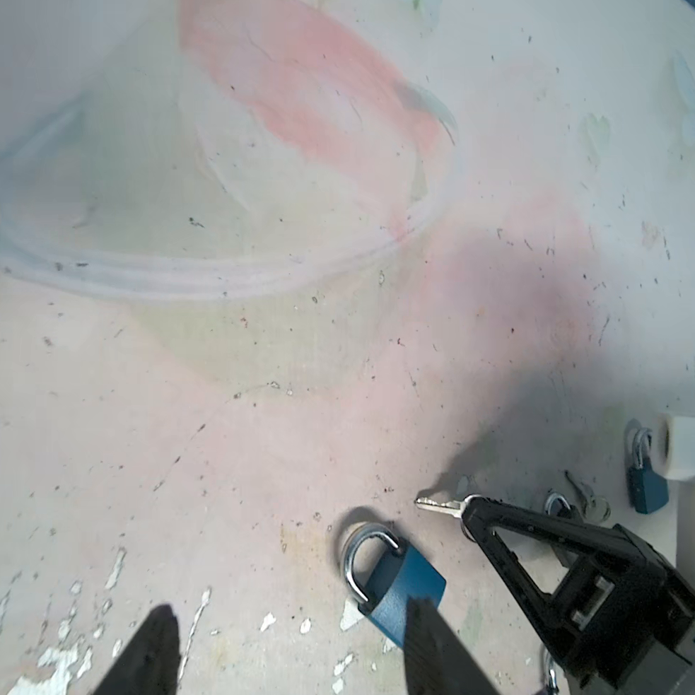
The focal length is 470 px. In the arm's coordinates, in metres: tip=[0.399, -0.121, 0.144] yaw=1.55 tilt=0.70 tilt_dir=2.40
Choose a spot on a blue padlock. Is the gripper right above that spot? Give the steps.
Blue padlock: at (403, 580)
Spot straight below the gripper: (135, 484)
Gap right in the image: about 0.139 m
Gap up in the image: about -0.061 m
Image right, in the arm's axes = (cos(yaw), sin(yaw)) = (cos(1.55), sin(1.55)) = (0.021, 1.000)
Image up, in the arm's axes = (-sin(yaw), cos(yaw)) = (-1.000, 0.021)
Move = gap right * image right + gap up * image up = 0.139 * (0.021, 1.000) + (-0.061) * (-1.000, 0.021) = (0.064, 0.138) m
New position = tip + move = (0.399, -0.121) + (0.064, 0.138) = (0.463, 0.017) m
Length of the move = sqrt(0.064^2 + 0.138^2) = 0.152 m
Lined up (within 0.02 m)? 0.152 >= 0.02, so no
